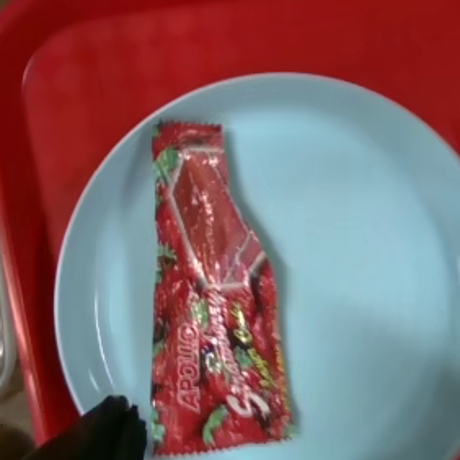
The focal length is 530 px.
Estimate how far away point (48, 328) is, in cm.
21.0
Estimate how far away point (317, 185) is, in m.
0.239
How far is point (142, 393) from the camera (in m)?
0.211
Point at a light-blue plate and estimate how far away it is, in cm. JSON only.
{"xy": [358, 194], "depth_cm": 24.1}
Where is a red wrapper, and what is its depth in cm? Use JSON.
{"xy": [219, 379], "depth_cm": 21.2}
